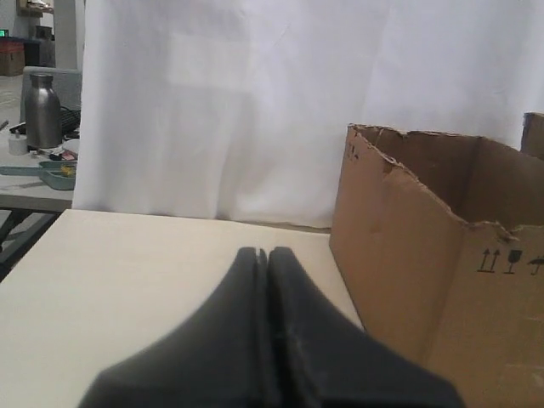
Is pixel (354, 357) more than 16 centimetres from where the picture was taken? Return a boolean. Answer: false
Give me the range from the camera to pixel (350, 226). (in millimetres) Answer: ~527 millimetres
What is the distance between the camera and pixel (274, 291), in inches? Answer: ~4 inches
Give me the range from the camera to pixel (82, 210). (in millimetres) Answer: ~648 millimetres
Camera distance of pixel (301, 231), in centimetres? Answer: ~67 centimetres
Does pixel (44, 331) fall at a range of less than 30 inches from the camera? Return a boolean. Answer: true
